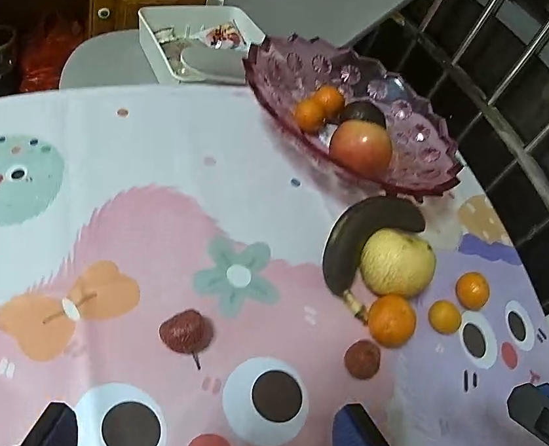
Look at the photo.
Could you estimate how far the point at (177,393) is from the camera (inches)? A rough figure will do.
Depth: 10 in.
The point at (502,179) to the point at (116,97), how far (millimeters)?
Around 649 mm.
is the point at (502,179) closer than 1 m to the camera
Yep
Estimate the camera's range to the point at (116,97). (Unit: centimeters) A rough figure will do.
The camera is 42 cm from the point at (116,97).
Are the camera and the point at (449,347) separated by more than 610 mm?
Nope
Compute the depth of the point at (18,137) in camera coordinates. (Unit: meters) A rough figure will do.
Its depth is about 0.35 m.
